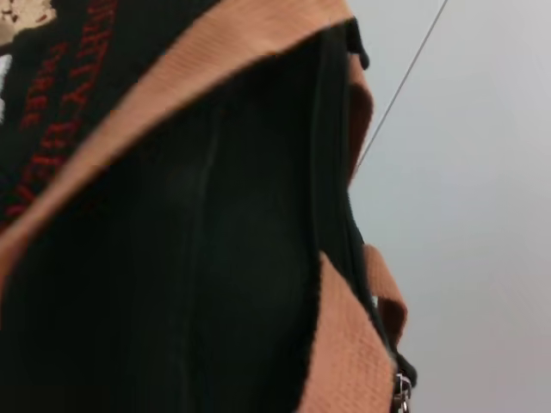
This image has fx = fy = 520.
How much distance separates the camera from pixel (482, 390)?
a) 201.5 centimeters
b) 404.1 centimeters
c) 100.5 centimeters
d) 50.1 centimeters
d
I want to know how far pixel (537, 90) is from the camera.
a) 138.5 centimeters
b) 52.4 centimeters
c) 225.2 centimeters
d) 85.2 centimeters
b
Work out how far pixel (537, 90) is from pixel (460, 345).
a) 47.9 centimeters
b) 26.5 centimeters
b
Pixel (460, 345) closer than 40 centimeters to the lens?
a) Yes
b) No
b
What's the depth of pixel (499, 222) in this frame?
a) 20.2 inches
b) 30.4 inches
a
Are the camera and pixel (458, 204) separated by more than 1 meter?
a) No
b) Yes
a
